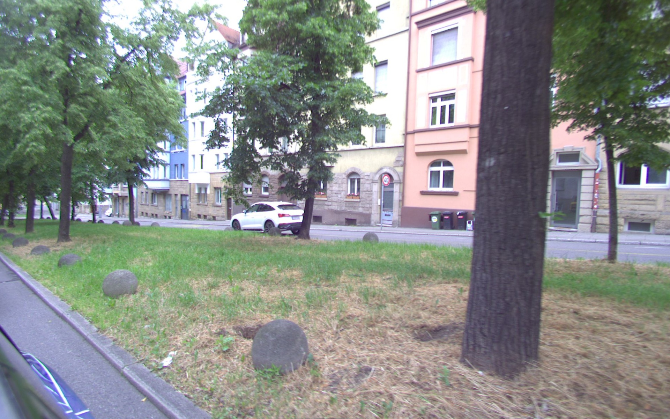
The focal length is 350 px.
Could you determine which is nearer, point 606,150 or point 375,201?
point 606,150

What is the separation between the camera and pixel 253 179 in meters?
11.8

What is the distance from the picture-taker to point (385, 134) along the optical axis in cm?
2076

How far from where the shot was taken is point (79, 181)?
83.8ft

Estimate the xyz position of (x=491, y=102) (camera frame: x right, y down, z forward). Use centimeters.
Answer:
(112, -71, 241)

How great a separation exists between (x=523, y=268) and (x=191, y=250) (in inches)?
278

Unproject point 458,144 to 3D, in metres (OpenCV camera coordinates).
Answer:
(6.49, -3.15, 17.57)

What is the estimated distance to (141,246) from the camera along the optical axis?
32.2 ft

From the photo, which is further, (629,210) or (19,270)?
(629,210)

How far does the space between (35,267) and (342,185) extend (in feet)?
56.2

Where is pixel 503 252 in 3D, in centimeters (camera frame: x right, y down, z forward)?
(369, 92, 741)

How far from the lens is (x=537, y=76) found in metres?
2.25

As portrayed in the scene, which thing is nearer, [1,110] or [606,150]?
[1,110]

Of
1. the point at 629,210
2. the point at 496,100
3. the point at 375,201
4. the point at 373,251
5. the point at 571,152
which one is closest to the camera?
the point at 496,100

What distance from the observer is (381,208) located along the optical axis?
18601 millimetres

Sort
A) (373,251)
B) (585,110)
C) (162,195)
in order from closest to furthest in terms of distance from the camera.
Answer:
(585,110) → (373,251) → (162,195)

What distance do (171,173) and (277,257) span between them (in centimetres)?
3828

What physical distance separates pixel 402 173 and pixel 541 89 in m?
18.0

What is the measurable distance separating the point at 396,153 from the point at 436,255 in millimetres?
13908

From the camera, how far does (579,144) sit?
14306mm

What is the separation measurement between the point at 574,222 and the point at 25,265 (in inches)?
740

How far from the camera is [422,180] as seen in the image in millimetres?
19147

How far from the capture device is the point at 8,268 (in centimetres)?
854
